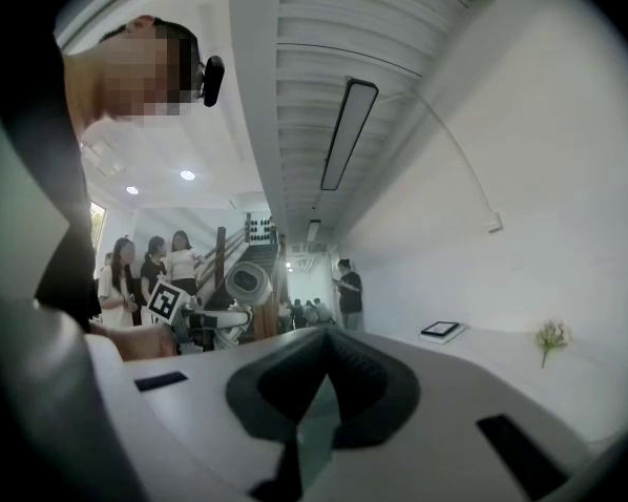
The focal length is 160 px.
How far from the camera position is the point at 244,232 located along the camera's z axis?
5.57m

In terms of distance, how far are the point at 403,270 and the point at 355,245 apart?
132.5 cm

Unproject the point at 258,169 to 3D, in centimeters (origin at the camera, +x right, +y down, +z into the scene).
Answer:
(-61.4, -88.9, 159.0)

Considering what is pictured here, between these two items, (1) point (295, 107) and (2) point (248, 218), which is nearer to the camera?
(1) point (295, 107)

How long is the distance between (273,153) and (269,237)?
15.886 feet

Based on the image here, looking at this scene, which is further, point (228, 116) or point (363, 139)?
point (228, 116)

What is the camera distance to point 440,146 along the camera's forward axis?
79.8cm

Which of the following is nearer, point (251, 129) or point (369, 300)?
point (251, 129)

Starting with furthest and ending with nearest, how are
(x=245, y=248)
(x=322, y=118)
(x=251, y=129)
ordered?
(x=245, y=248), (x=322, y=118), (x=251, y=129)

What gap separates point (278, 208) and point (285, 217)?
0.40 meters

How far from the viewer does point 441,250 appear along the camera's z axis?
0.93 meters

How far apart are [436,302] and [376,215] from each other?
1.24 metres

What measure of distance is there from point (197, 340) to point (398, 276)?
5.450 ft

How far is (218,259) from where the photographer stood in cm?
337.9

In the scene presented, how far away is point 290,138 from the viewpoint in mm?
1457

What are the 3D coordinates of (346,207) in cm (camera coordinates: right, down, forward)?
(62.6, -86.2, 301.4)

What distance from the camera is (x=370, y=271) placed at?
2168 mm

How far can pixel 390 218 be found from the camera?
5.197ft

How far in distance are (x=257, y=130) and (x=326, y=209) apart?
2116mm

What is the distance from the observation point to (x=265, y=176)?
172.5 centimetres

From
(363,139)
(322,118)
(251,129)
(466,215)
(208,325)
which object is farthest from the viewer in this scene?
(363,139)

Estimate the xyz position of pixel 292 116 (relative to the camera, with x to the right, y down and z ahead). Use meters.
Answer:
(-0.218, -1.250, 1.204)

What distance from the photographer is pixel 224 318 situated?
255 millimetres
